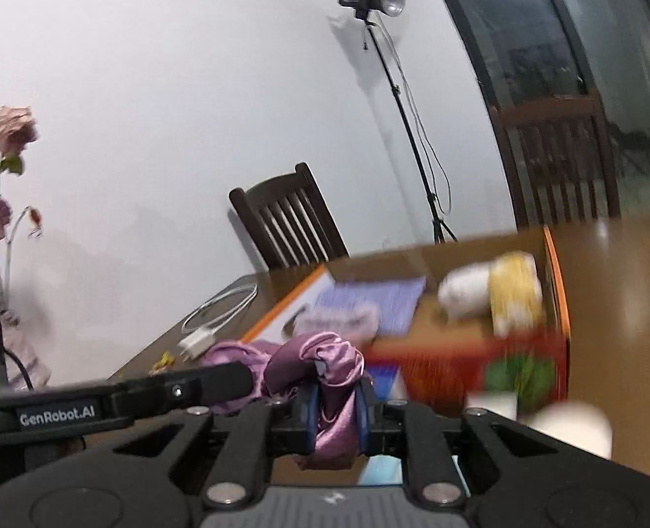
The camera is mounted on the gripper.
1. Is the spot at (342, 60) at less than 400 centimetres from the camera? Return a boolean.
True
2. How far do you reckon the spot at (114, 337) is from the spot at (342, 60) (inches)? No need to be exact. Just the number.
66
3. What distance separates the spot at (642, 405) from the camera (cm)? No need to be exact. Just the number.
18
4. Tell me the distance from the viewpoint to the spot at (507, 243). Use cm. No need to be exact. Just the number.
41
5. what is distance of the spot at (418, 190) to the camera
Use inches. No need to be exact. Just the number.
77
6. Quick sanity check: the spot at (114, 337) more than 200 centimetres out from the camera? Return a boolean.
False
